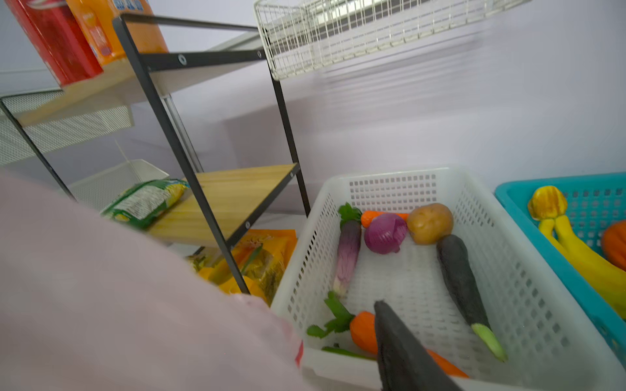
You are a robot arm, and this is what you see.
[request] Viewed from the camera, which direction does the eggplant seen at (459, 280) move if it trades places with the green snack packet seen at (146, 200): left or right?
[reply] left
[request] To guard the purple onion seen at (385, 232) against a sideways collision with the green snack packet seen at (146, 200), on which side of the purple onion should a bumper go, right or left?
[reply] left
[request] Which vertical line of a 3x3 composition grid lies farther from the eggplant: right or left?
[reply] left
